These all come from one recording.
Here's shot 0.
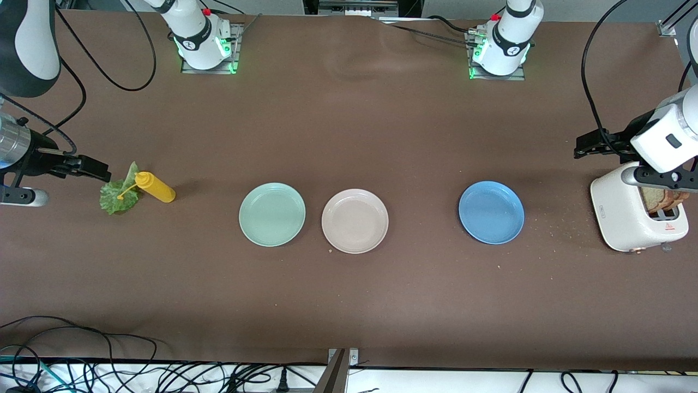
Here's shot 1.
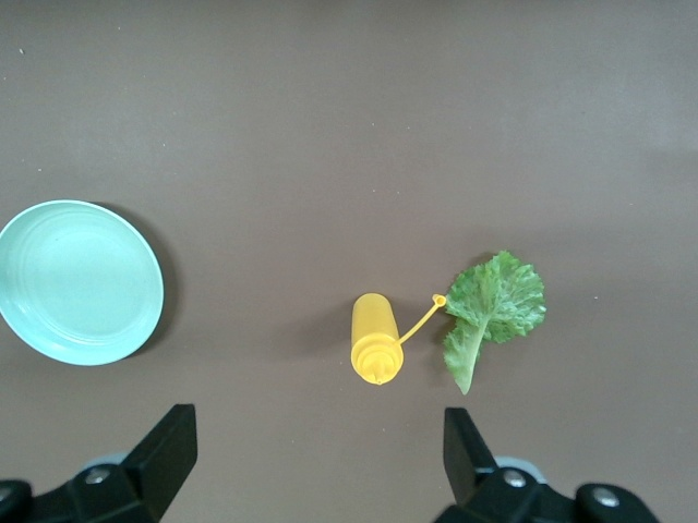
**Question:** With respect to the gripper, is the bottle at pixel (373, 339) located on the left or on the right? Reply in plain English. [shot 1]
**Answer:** Should be right.

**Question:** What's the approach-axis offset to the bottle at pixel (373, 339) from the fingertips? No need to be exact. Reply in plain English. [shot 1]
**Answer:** It's 212 mm.

